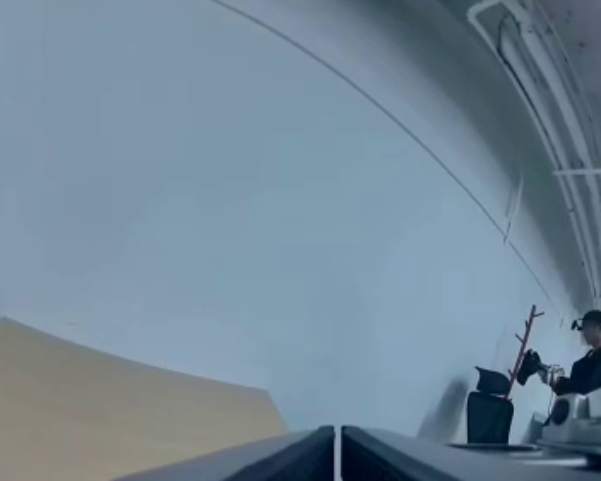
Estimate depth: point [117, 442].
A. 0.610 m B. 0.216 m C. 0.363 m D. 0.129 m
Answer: C.
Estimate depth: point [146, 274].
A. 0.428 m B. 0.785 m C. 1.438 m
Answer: B.
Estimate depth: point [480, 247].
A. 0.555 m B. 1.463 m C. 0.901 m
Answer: B.
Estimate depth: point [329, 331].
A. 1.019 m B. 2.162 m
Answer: A.
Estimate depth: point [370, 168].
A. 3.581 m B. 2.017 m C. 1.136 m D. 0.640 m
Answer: C.
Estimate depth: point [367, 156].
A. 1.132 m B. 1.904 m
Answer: A.
